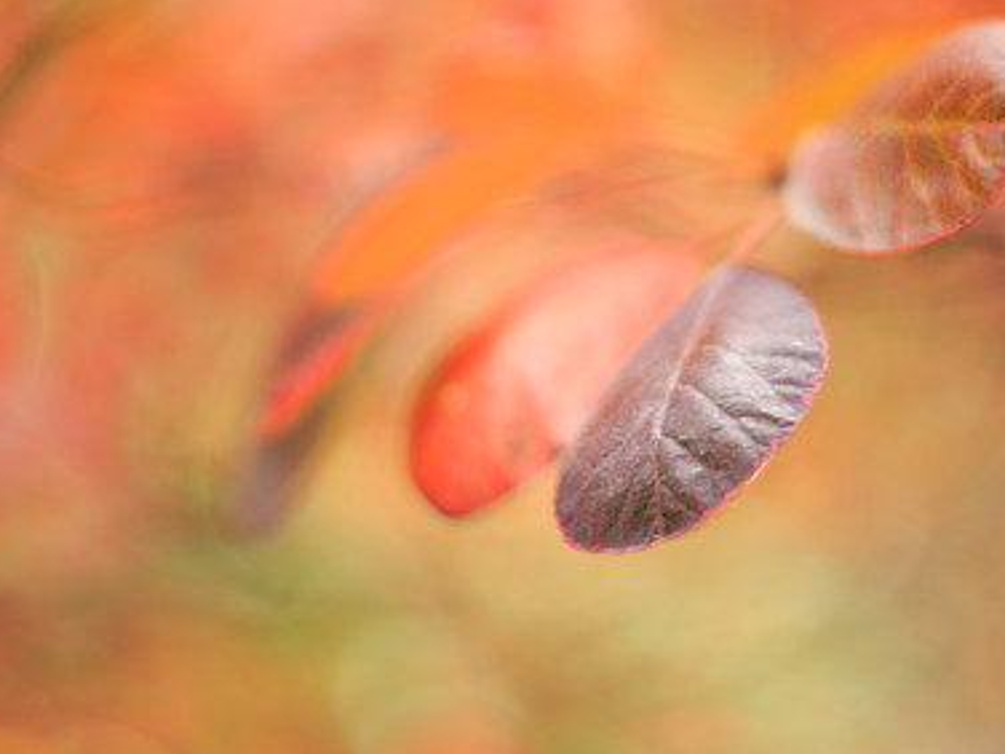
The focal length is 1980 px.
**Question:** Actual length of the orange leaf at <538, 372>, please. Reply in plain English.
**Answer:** It comes to about 2.0 inches.

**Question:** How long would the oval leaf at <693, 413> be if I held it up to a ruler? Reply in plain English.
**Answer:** It's about 1.7 inches long.

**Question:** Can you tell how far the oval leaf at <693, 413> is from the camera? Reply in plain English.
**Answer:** 9.8 inches or so.

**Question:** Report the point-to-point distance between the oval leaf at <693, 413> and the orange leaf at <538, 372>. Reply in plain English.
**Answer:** 1.8 inches or so.

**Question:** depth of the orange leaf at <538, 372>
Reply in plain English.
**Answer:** Its depth is about 11.4 inches.

